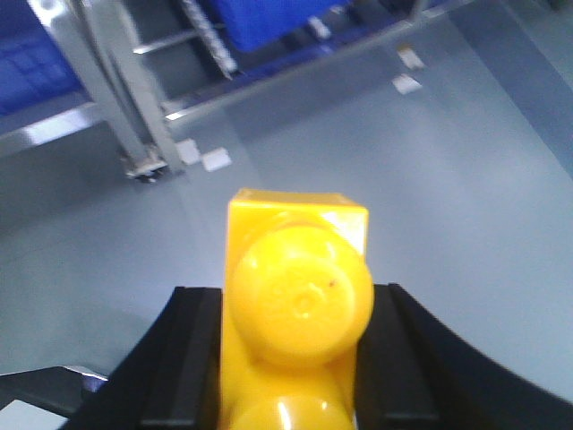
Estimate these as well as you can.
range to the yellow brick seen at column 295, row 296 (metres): 0.10
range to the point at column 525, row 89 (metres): 1.33
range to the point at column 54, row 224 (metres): 1.10
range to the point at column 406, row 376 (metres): 0.09
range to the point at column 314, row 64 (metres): 1.01
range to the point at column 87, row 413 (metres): 0.08
